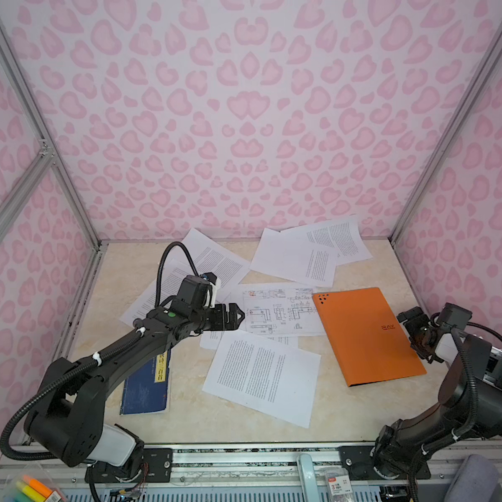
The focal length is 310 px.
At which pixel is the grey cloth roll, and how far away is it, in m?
(476, 479), 0.695 m
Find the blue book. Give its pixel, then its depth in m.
(146, 392), 0.854 m
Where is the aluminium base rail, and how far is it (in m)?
(301, 466), 0.707 m
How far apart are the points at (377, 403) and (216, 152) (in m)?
0.87
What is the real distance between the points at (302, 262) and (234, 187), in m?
0.37
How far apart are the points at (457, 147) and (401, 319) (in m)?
0.54
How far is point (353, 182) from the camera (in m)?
1.07
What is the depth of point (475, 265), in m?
0.89
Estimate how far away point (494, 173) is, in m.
0.81
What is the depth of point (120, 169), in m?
1.03
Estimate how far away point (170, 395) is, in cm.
85.5
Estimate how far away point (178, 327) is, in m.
0.61
